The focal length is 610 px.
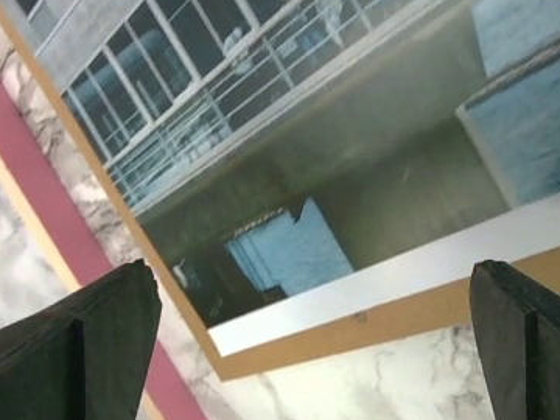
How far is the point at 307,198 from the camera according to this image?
216 mm

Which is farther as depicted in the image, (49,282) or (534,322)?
(49,282)

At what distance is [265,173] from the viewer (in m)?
0.224

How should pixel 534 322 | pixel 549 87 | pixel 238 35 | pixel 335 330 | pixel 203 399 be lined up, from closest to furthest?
1. pixel 534 322
2. pixel 549 87
3. pixel 238 35
4. pixel 335 330
5. pixel 203 399

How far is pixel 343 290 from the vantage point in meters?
0.224

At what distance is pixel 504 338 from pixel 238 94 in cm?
13.1

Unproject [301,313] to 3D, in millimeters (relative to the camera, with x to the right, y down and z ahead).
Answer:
(9, 41, 243)

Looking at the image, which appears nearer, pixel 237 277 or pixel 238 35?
pixel 238 35

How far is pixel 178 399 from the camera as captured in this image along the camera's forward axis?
1.072 ft

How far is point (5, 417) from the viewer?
85 millimetres

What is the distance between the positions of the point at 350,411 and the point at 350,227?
9.2 cm

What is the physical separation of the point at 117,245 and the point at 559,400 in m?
0.255

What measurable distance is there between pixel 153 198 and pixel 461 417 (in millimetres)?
154

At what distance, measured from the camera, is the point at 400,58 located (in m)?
0.173

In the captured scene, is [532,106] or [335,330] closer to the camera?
[532,106]

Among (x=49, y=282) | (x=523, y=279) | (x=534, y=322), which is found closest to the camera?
(x=534, y=322)

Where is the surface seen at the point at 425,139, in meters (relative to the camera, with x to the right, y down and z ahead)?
(0.043, -0.021, 0.178)

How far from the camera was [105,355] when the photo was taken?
0.388ft

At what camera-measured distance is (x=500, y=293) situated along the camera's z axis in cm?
12.2

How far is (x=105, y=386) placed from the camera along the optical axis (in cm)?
11.8

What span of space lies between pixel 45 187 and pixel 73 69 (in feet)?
0.246

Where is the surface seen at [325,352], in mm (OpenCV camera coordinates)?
(18, 56, 243)

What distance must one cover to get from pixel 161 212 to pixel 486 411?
0.506 feet
